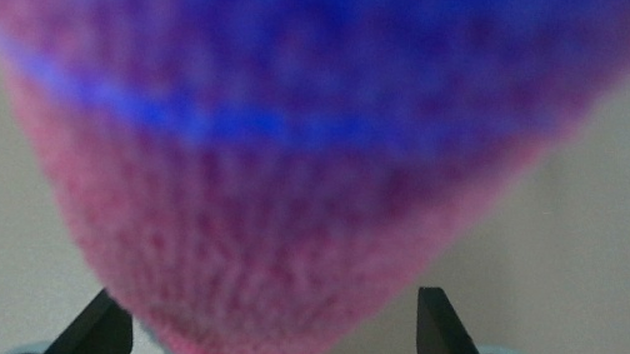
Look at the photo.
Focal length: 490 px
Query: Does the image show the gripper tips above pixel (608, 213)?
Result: no
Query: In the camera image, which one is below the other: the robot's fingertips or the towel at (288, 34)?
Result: the robot's fingertips
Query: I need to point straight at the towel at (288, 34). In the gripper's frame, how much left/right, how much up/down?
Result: 0.2 centimetres right, 9.2 centimetres up
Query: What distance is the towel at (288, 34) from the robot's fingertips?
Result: approximately 10.2 centimetres
